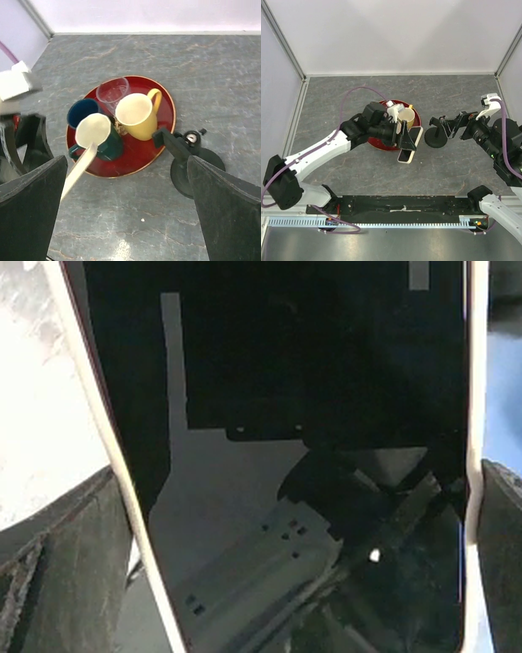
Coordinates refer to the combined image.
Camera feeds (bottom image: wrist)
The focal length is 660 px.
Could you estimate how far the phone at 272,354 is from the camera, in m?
0.117 metres

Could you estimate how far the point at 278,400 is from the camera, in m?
0.124 metres

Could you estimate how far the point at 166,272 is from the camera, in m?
0.108 metres

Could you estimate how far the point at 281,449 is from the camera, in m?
0.131 metres

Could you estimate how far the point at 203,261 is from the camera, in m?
0.107 metres

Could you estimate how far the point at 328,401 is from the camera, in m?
0.123 metres

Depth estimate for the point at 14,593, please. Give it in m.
0.088 metres

